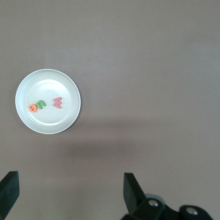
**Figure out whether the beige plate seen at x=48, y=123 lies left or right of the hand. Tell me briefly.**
Relative to my fingers, the beige plate seen at x=48, y=123 is on my left.

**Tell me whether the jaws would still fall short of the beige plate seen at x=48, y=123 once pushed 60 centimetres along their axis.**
nope

